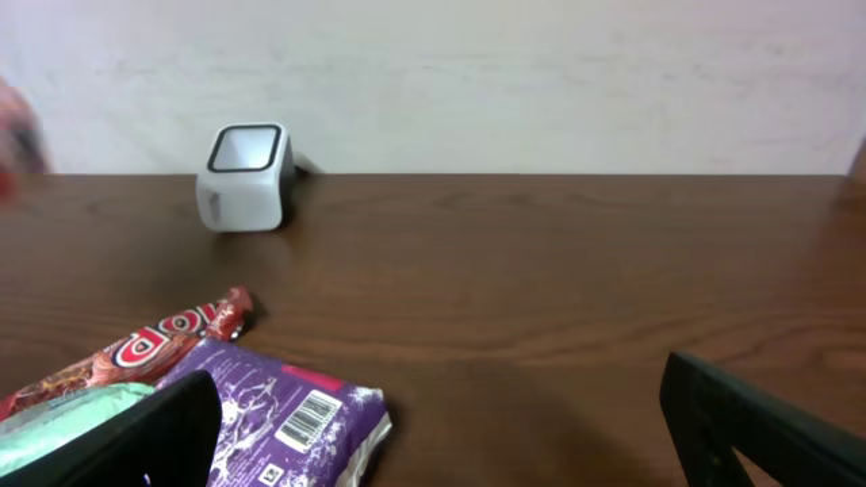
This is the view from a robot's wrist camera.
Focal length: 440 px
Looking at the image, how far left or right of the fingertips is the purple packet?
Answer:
left 58 millimetres
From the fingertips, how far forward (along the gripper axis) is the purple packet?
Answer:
approximately 78 millimetres
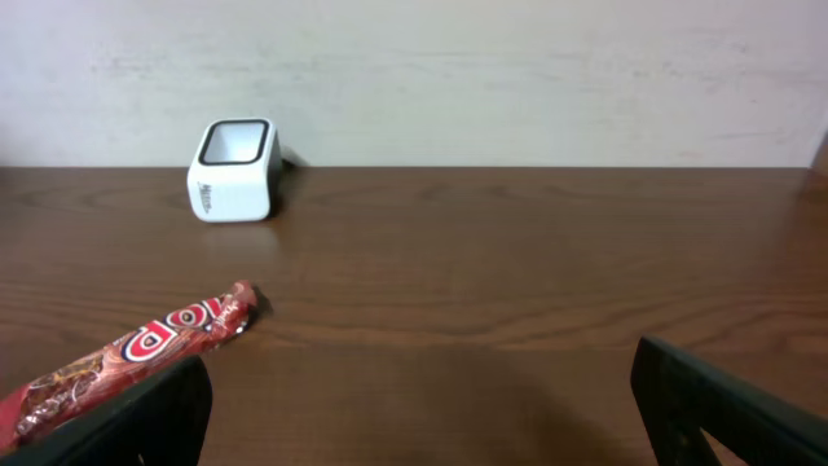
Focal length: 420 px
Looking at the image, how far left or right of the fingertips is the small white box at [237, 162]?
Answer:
left 191 millimetres
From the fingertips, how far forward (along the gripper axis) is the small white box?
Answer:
approximately 374 millimetres
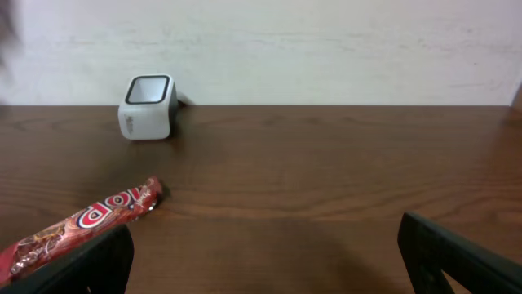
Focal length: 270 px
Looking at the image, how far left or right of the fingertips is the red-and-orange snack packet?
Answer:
left 220 millimetres
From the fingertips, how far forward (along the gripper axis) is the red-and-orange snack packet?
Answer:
approximately 128 millimetres
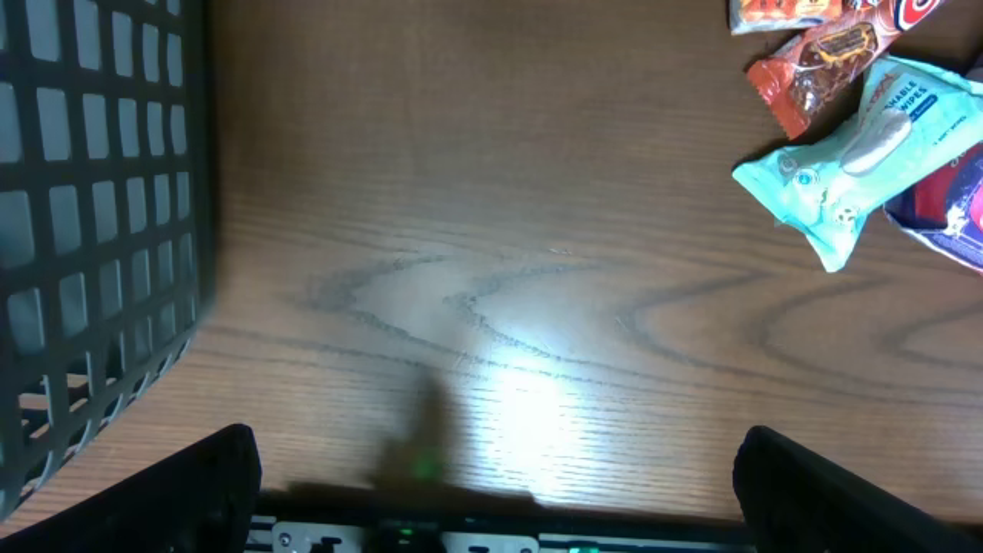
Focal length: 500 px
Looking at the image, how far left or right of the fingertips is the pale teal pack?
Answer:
right 192 millimetres
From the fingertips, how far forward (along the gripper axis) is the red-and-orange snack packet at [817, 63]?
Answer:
approximately 245 millimetres
